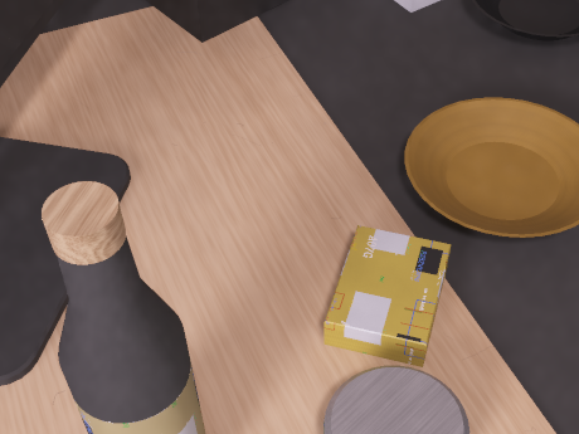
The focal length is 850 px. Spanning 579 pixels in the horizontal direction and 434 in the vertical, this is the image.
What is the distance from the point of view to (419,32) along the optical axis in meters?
0.814

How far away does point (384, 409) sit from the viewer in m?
0.491

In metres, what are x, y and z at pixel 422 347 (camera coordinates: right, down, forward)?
(0.085, 0.083, 0.535)

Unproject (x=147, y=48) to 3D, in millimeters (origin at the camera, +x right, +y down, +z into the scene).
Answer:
(-131, -156, 800)

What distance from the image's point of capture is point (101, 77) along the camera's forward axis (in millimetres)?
772

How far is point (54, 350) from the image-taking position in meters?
0.569

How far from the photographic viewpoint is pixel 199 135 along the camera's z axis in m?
0.715

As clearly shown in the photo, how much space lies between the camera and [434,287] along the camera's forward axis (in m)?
0.563

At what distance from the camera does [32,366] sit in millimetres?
556

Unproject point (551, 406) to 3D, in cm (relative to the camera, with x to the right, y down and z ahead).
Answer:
(16.7, 12.1, 53.1)

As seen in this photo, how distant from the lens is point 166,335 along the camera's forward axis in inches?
15.30

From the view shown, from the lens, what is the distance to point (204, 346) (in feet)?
1.863
